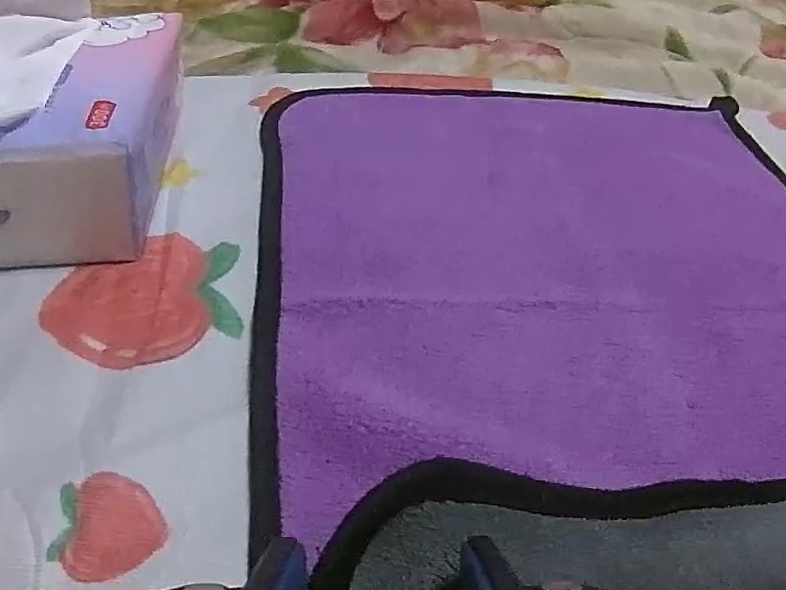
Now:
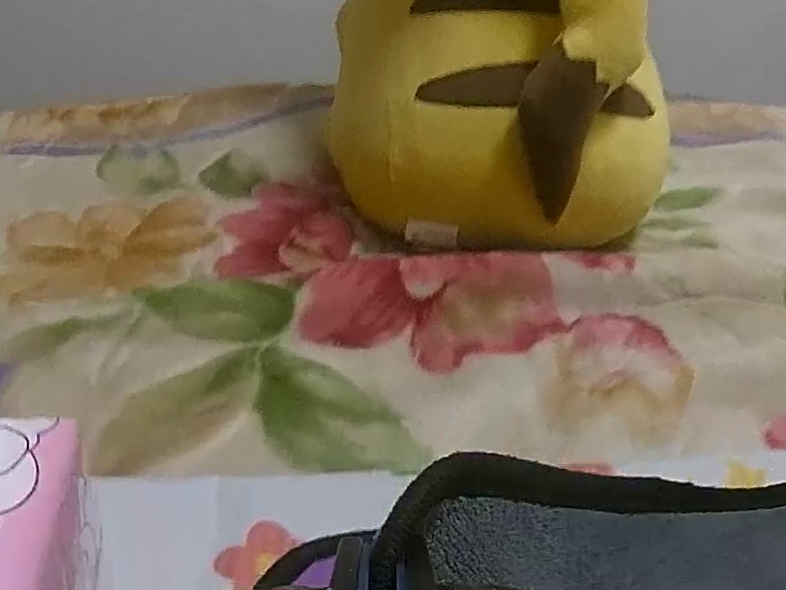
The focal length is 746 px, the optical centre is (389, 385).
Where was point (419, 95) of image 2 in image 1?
out of view
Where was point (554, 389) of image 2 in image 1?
[471, 65]
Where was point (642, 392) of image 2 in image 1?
[532, 67]
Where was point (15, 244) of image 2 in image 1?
[96, 5]
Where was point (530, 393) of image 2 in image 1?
[453, 65]
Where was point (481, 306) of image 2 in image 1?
[427, 28]
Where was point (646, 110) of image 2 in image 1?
out of view
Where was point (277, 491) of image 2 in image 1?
[287, 79]
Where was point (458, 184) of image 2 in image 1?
out of view
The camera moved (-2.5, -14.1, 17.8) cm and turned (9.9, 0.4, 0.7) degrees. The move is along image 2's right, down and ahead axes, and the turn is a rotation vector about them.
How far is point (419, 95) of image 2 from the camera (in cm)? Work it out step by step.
Match in image 1: out of view, so can't triangulate
Estimated depth ≈ 40.0 cm
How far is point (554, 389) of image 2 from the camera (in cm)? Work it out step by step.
Match in image 1: (471, 65)
Lens distortion: too large to triangulate
Estimated depth ≈ 34.5 cm
